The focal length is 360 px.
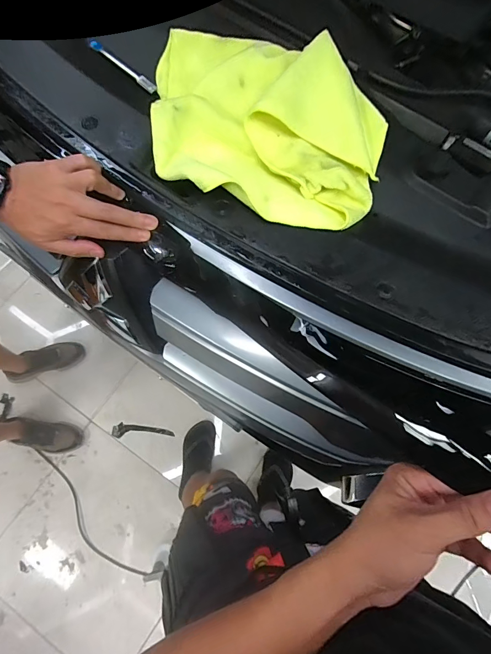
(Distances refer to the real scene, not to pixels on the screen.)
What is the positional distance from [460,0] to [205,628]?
0.76m

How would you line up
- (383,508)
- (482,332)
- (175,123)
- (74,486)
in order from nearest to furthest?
(383,508)
(482,332)
(175,123)
(74,486)

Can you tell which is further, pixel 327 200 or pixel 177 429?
pixel 177 429

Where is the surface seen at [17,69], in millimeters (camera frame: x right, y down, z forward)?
(-291, -329, 456)

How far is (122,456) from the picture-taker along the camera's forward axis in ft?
4.28

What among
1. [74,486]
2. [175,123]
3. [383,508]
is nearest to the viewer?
[383,508]

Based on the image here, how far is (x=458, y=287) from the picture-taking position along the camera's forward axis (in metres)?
0.39

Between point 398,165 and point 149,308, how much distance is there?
0.35 meters

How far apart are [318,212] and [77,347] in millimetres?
1248

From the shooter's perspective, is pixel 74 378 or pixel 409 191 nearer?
pixel 409 191

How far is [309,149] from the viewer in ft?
1.35

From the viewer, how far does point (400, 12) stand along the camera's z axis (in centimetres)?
51.9

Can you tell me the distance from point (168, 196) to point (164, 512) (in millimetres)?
1183

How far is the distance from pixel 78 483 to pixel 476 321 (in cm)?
137.3

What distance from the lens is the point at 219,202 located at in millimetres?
411

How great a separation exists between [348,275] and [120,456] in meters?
1.20

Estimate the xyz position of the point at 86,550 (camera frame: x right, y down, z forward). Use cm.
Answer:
(-55.1, 77.5, 123.8)

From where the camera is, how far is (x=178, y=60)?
0.46 metres

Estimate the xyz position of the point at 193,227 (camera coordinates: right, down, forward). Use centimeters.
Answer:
(-5.9, -11.3, 40.7)

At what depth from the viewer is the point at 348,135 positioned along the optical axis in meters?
0.41

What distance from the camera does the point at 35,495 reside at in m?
1.27

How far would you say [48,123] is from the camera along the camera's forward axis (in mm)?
440
